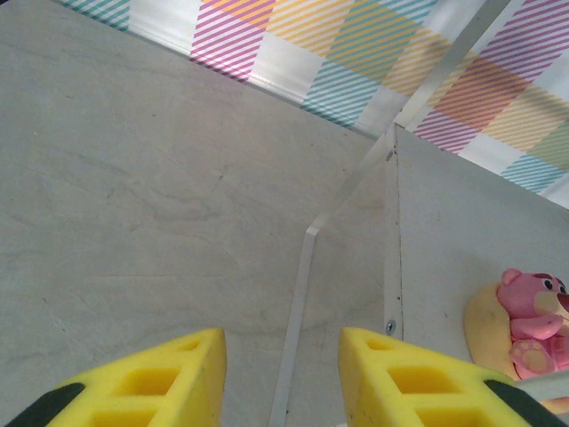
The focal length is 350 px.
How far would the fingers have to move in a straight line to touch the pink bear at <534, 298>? 13.0 cm
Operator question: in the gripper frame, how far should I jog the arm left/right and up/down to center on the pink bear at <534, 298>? right by 11.4 cm; down by 3.0 cm
